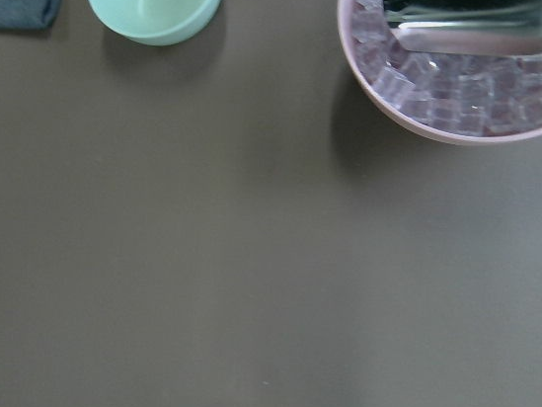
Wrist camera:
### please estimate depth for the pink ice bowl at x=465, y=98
about 36.0 cm

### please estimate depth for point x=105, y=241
about 45.8 cm

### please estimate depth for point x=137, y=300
about 44.4 cm

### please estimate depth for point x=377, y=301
about 40.3 cm

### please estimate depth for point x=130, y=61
about 47.9 cm

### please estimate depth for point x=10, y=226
about 48.0 cm

